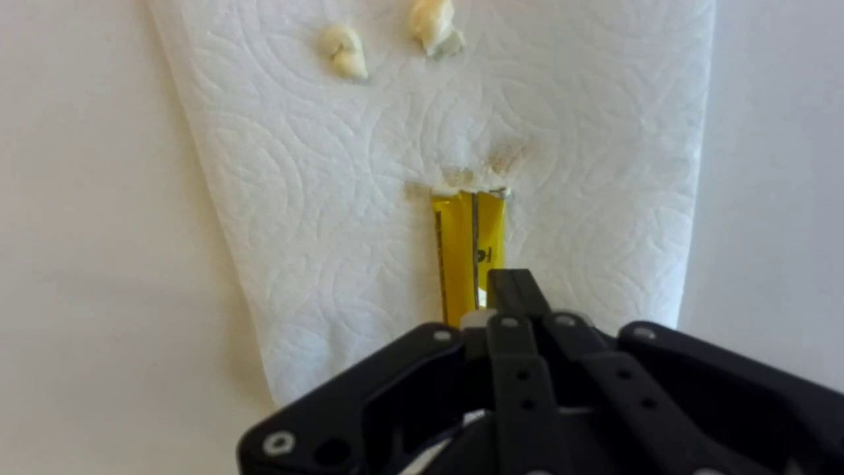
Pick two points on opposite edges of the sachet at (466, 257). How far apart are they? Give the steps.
Actual size ~ 2.5 cm
Endpoints: (439, 260), (504, 255)
Size in the image = sqrt((504 - 439)**2 + (260 - 255)**2) = 65 px
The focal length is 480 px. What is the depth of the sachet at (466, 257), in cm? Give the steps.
Depth = focal length * actual size / size in the image = 480 * 2.5 / 65 = 18.5 cm
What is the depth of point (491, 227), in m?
0.185
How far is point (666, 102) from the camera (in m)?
0.166
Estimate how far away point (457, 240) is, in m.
0.187
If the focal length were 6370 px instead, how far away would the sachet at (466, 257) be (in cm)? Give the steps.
Depth = focal length * actual size / size in the image = 6370 * 2.5 / 65 = 245.0 cm
